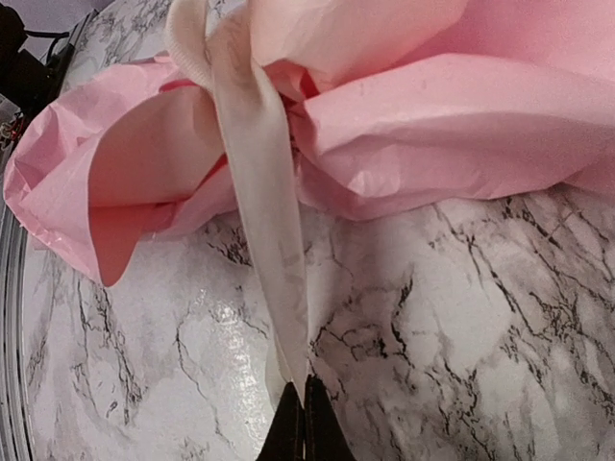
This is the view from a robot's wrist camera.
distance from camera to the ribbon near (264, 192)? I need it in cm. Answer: 8.3 centimetres.
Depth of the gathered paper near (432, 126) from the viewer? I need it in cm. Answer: 6.9 centimetres.
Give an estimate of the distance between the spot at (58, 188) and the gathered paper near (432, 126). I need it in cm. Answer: 9.3 centimetres.
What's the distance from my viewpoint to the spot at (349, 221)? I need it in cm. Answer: 12.8 centimetres.
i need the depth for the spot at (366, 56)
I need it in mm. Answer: 81 millimetres.
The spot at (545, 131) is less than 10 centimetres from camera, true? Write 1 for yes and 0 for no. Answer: 1
